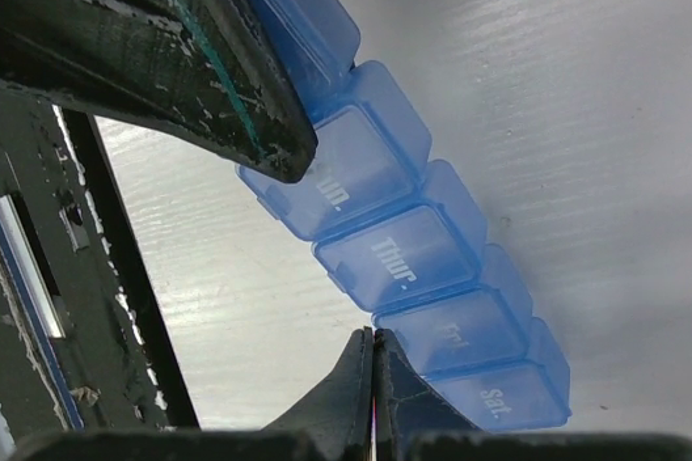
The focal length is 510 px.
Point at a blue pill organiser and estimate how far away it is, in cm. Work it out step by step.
Location: (391, 220)
Edges: (314, 254), (447, 162)
Apparent size = sqrt((447 - 314)**2 + (254 - 162)**2) = 162 px
Real size ~ 4.1 cm
Depth = focal length * real size / apparent size = 510 * 4.1 / 162 = 12.9 cm
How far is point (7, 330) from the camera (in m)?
0.251
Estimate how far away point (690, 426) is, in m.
0.159
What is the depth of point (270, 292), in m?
0.198
